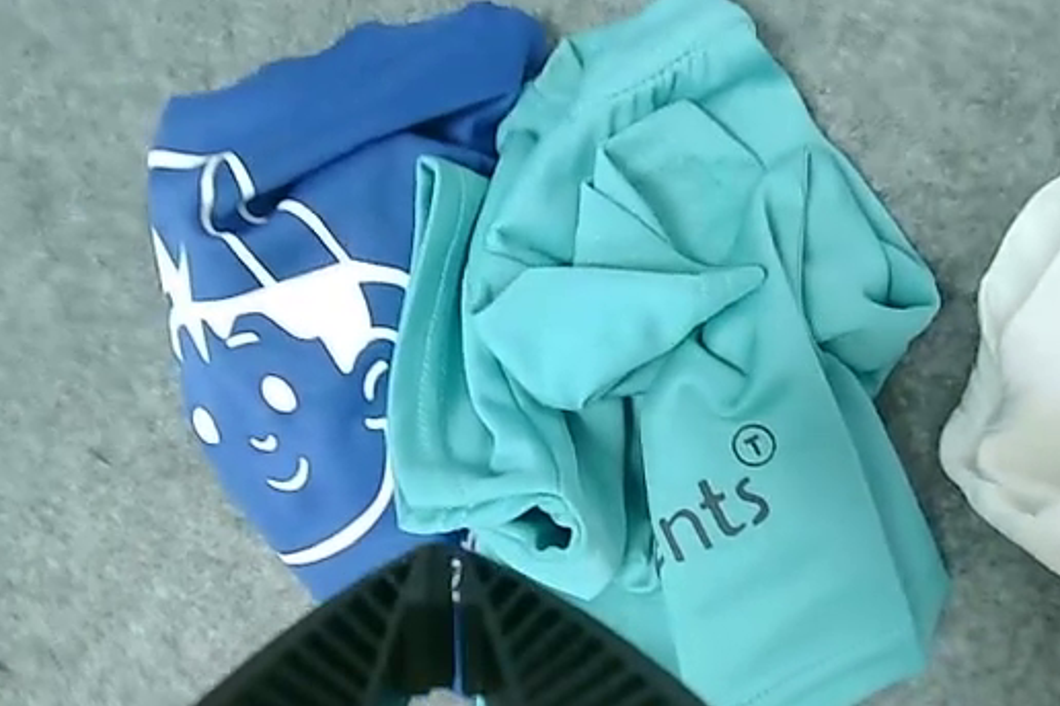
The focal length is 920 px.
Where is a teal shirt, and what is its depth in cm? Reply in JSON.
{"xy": [674, 329], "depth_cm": 24.7}
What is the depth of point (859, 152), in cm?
28.9
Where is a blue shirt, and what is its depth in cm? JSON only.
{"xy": [325, 144], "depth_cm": 26.0}
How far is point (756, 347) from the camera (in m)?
0.243
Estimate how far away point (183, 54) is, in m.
0.333
